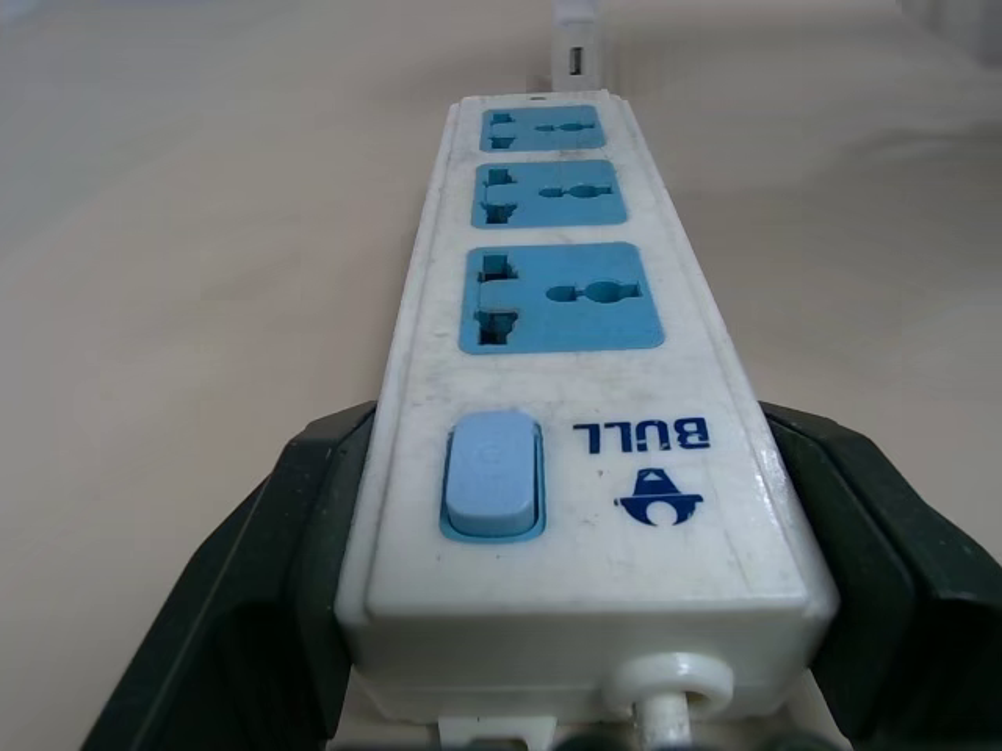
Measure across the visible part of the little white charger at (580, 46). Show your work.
True size ≈ 2.0 cm
Opposite edges: (551, 46), (601, 46)
Size in pixels = 601 - 551 = 50 px
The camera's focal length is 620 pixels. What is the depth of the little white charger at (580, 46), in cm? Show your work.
Distance from the camera = focal length · true size / size in pixels = 620 · 2.0 / 50 = 24.8 cm
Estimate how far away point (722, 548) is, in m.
0.068
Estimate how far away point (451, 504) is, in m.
0.070
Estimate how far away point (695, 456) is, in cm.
7.7
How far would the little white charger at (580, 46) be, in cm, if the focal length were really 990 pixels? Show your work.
Distance from the camera = focal length · true size / size in pixels = 990 · 2.0 / 50 = 39.6 cm
